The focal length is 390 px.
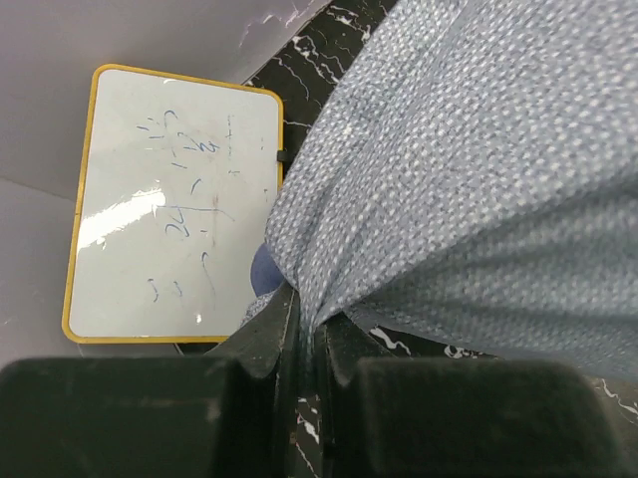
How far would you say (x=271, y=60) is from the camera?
0.523 m

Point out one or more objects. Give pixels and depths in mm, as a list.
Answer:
- cloth [479, 169]: 88 mm

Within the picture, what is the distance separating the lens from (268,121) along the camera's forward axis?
0.466m

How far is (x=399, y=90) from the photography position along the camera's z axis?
11.1cm

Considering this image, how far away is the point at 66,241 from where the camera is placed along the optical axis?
0.480 m

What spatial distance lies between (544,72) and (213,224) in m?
0.371

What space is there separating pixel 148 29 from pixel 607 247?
47.7cm

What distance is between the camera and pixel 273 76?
0.516 meters

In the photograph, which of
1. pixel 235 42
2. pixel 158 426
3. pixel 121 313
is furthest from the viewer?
pixel 235 42

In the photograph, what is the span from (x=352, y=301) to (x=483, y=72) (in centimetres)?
6.5

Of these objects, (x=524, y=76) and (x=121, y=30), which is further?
(x=121, y=30)

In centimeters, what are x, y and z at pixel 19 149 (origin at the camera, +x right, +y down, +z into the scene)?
(-33.5, -10.5, 44.1)

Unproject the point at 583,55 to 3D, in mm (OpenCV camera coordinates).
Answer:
(60, -41, 85)

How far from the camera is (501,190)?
0.085 m

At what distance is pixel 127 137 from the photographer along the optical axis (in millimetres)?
412

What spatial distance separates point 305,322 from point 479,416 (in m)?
0.075

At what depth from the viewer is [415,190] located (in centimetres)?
9.3

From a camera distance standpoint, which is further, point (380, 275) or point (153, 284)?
point (153, 284)
